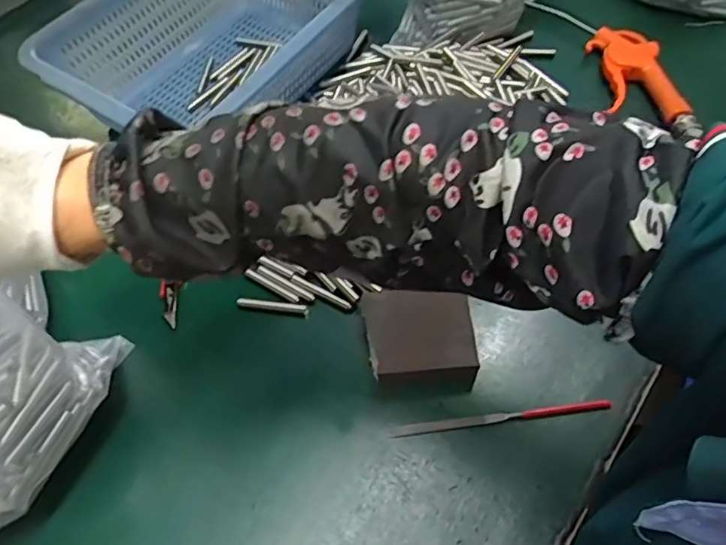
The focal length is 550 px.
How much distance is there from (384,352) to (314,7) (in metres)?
0.430

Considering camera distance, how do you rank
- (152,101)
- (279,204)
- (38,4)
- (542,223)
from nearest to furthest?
1. (542,223)
2. (279,204)
3. (152,101)
4. (38,4)

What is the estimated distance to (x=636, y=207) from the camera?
7.99 inches

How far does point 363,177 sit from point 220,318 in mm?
268

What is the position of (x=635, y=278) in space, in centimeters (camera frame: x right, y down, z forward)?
(10.3, 0.2, 20.9)

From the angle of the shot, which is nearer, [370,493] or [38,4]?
[370,493]

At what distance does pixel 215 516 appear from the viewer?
1.255 ft

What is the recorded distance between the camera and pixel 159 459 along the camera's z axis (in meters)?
0.407

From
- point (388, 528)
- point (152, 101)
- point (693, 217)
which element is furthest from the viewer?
point (152, 101)

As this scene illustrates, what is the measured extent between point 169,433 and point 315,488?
0.122 meters

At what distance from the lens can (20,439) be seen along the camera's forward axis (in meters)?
0.338

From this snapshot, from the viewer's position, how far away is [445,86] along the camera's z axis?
0.543 m

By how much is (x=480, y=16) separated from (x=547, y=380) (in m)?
0.385

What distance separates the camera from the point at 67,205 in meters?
0.248

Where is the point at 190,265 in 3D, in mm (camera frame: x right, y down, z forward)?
(-78, -3, 250)

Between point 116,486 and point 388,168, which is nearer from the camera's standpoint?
point 388,168

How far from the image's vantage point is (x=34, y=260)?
0.253 meters

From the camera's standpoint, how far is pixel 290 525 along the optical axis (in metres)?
0.374

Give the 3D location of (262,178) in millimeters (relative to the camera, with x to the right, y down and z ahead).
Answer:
(-44, -41, 242)

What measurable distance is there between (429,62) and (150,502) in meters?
0.467

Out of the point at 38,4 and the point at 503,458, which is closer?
the point at 503,458

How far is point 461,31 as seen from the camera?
599mm
